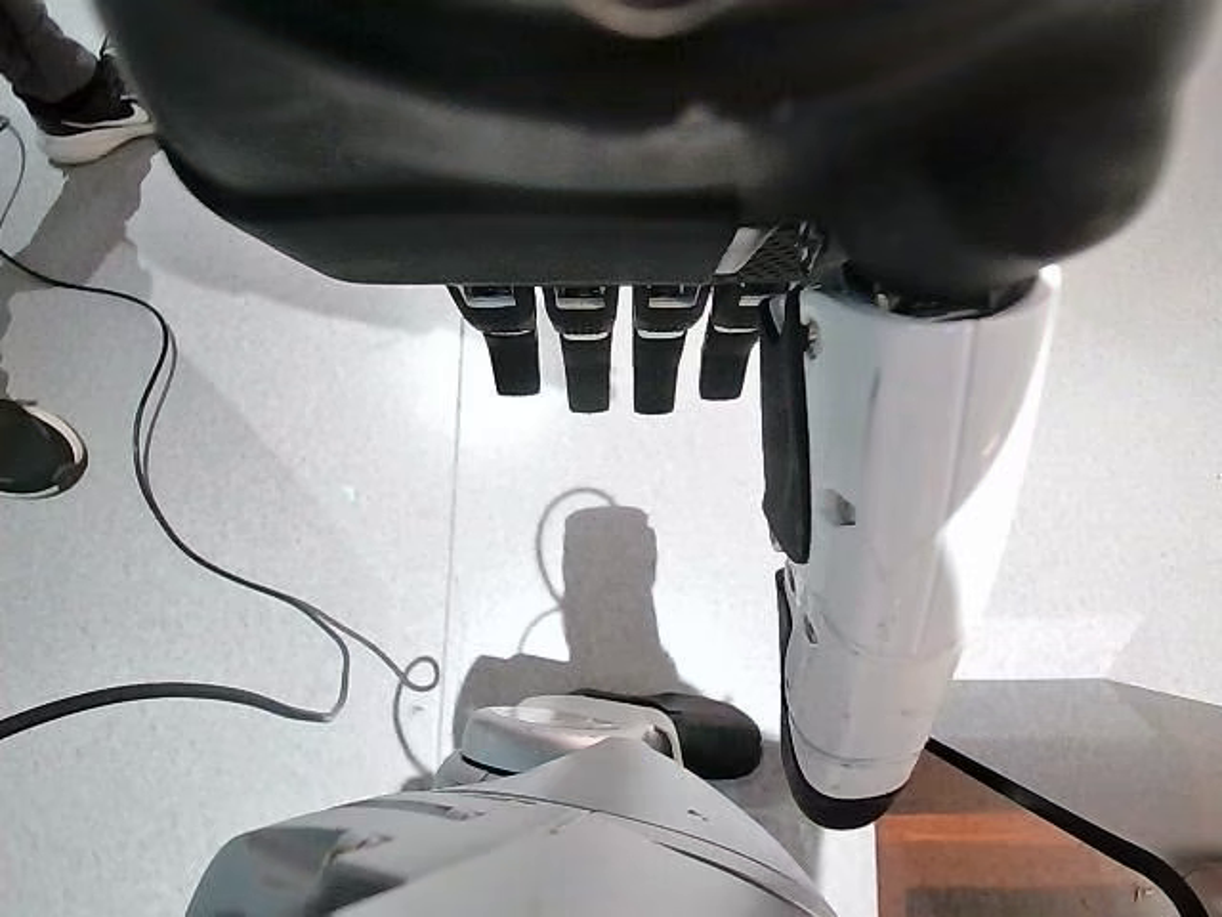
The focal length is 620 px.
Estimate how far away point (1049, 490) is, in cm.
64.0
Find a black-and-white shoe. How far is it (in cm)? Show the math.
Pixel: (44, 457)
Edge pixels: (43, 411), (43, 497)
Size in pixels = 497 − 411 = 86 px
True size ≈ 8.6 cm
Depth = focal length × true size ÷ size in pixels = 620 × 8.6 ÷ 86 = 62.0 cm
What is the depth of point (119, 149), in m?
0.768
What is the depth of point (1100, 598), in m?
0.604
